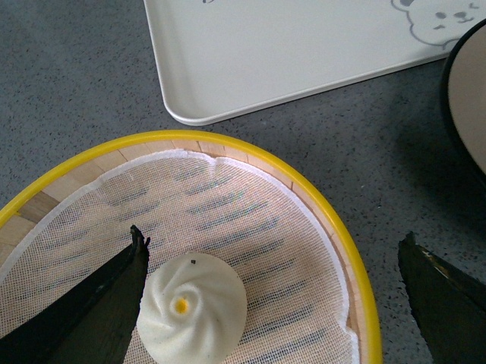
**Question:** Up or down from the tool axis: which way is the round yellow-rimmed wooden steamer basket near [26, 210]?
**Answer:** down

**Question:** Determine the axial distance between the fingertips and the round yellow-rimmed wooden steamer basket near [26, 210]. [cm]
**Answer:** 7.2 cm

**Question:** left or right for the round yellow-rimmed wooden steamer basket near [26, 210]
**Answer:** left

